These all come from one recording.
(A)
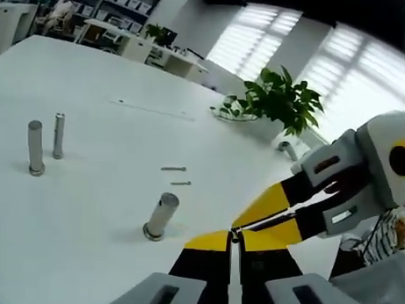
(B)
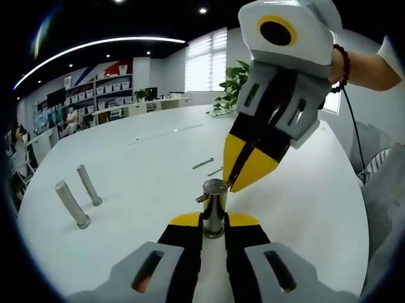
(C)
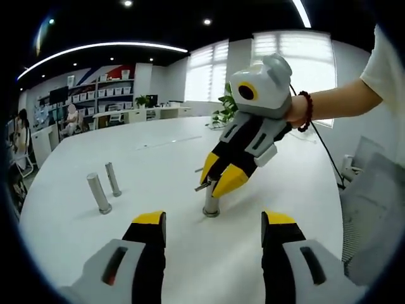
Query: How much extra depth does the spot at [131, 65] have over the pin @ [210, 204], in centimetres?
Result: 342.0cm
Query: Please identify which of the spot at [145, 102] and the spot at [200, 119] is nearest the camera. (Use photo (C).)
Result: the spot at [200, 119]
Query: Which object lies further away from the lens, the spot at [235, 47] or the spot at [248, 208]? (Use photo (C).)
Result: the spot at [235, 47]
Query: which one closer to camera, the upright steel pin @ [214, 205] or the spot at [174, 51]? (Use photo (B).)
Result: the upright steel pin @ [214, 205]
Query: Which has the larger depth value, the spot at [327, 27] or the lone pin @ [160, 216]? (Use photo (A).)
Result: the spot at [327, 27]
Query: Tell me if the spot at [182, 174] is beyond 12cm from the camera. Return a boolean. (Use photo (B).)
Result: true
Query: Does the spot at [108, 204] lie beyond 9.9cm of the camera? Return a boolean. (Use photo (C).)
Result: true
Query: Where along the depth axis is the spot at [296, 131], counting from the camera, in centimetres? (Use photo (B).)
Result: 8.5cm
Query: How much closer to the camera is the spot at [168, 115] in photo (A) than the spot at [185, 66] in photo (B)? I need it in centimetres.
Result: 307.0cm
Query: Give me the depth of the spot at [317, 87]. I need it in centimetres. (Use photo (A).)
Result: 215.3cm
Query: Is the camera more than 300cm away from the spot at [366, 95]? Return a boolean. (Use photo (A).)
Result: false
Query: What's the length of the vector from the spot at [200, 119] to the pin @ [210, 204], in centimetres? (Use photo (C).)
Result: 102.2cm
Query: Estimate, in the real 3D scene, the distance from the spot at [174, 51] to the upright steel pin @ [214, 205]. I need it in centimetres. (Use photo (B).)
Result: 547.1cm
